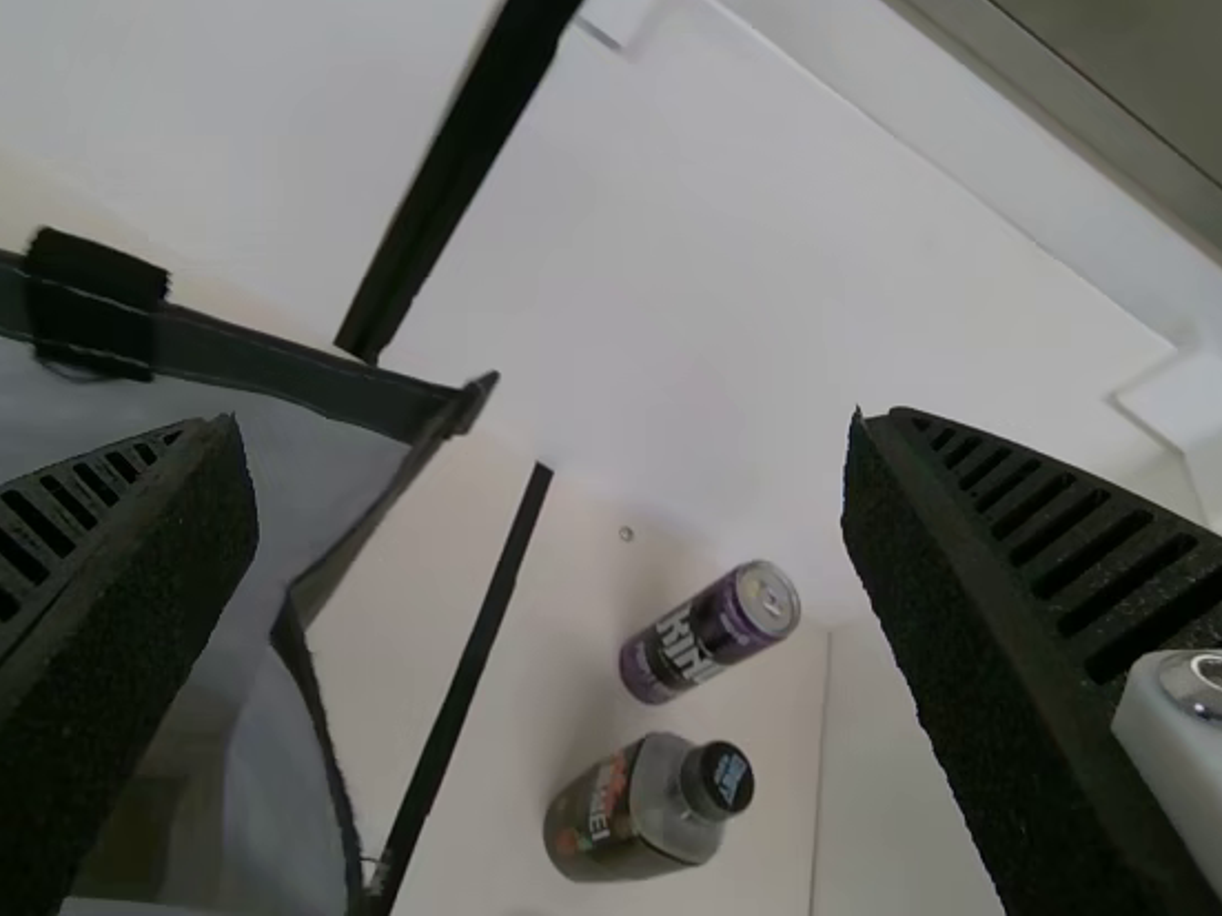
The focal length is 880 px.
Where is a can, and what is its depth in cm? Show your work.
Pixel: (708, 635)
Opposite edges: (688, 599), (727, 668)
Size in the image = √((727 - 688)² + (668 - 599)²) = 79 px
Physical size ≈ 5.4 cm
Distance = focal length · physical size / size in the image = 880 · 5.4 / 79 = 60.2 cm
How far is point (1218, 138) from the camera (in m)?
0.60
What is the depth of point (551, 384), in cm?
68.4
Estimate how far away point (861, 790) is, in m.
0.67
